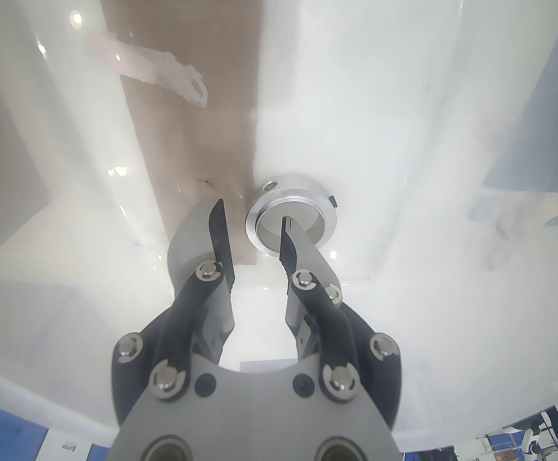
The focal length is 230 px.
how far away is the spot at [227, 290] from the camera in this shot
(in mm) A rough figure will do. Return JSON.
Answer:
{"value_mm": 92}
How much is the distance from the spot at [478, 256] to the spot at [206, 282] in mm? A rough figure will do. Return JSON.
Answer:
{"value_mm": 182}
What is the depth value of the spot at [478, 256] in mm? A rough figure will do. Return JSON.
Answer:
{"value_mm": 165}
